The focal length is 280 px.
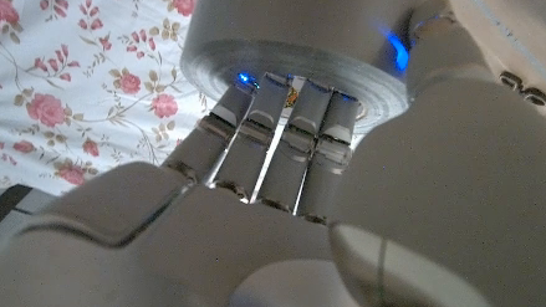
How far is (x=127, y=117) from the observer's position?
2.269 feet

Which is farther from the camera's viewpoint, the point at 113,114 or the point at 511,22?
the point at 113,114

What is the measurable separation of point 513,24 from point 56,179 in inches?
39.53

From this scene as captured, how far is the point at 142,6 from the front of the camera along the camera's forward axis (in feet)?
1.90

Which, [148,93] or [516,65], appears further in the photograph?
[148,93]

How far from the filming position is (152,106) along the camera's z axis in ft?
2.23

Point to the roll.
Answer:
(304, 8)

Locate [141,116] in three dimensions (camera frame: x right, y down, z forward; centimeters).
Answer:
(-32.4, -8.7, 69.2)

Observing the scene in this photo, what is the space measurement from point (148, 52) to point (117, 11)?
9.1 centimetres

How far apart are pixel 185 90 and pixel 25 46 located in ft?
1.10

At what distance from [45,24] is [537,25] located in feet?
2.75

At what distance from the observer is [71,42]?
1.985 feet

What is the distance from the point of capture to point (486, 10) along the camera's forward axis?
352mm

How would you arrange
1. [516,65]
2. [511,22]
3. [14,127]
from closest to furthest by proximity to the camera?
[511,22], [516,65], [14,127]

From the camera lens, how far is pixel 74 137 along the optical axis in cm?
70.8

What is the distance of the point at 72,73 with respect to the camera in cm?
63.6

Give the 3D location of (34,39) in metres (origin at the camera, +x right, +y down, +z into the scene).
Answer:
(-0.507, -0.227, 0.598)

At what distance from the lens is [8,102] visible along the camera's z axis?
660 millimetres
